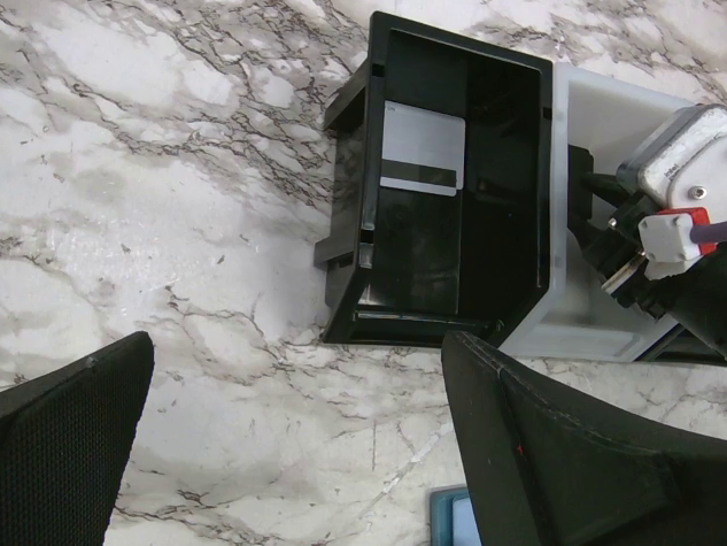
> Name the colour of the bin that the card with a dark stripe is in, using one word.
Black
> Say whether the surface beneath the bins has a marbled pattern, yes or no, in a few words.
Yes, it is marbled.
> farther from camera: the point at (93, 448) than the pale card at pixel (420, 148)?
no
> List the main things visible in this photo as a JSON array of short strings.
["black bin", "translucent white bin", "pale card with a dark stripe", "robotic gripper or arm parts", "blue-edged object", "marbled surface"]
> what is distance between the point at (658, 332) and the pale card at pixel (420, 148)
20.8 centimeters
